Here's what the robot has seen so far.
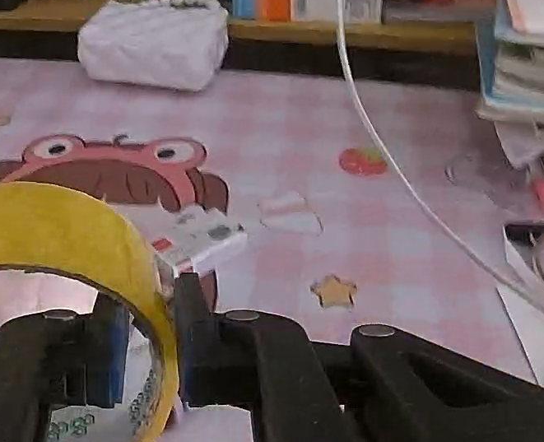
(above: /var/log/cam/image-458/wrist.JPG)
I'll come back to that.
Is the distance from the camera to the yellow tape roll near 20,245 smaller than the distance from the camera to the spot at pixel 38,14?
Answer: Yes.
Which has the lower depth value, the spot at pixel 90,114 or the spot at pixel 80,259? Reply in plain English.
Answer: The spot at pixel 80,259 is nearer the lens.
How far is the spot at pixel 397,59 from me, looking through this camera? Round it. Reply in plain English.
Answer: It's roughly 57 cm from the lens.
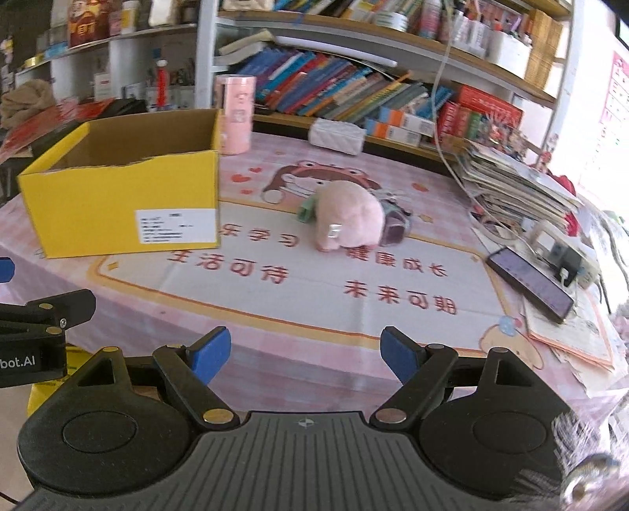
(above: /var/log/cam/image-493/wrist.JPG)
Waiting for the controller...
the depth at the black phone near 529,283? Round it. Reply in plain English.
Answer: Looks like 34 cm.
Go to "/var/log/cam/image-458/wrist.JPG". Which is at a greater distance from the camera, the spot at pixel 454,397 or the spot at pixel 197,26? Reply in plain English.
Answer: Probably the spot at pixel 197,26.
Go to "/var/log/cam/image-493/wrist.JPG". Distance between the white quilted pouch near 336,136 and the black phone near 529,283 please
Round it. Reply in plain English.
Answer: The distance is about 48 cm.
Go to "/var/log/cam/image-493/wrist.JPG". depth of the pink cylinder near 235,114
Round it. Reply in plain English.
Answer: Roughly 50 cm from the viewpoint.
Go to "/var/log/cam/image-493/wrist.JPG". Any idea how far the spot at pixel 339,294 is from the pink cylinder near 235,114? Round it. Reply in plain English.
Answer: Estimated: 40 cm.
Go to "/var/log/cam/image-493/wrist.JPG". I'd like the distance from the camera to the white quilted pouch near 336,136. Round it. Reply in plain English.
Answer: Depth: 60 cm.
